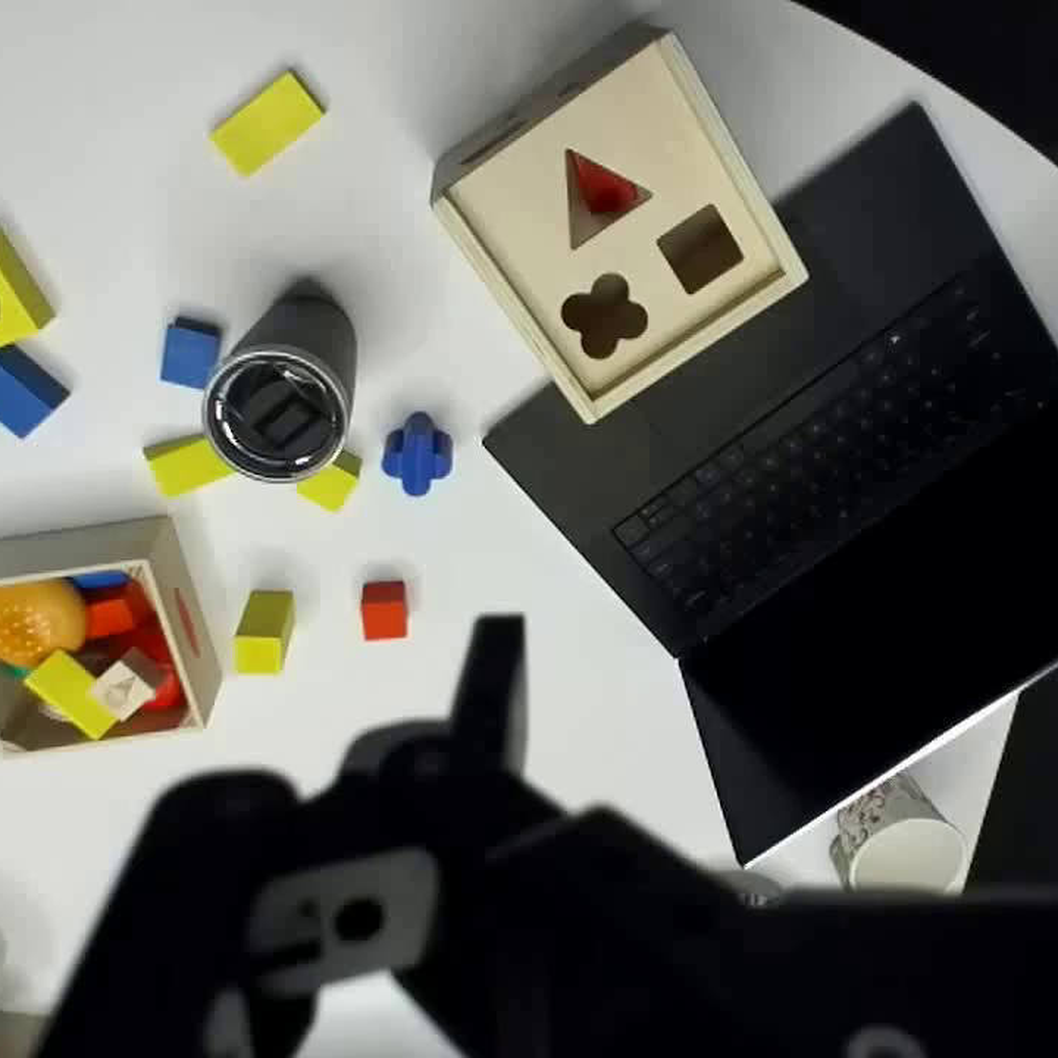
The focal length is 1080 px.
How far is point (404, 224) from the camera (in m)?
0.639
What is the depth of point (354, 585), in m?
0.746
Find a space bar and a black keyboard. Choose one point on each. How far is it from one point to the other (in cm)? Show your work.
Space bar: pixel (841, 376), depth ≈ 72.1 cm
Black keyboard: pixel (905, 406), depth ≈ 73.7 cm
Difference in the image plane ≈ 5.1 cm
Depth difference = 73.7 - 72.1 = 1.6 cm
Distance = √(difference in the image plane² + depth difference²) = √(5.1² + 1.6²) = 5.3 cm
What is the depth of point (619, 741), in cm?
83.8
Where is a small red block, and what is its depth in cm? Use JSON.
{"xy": [384, 597], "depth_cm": 73.3}
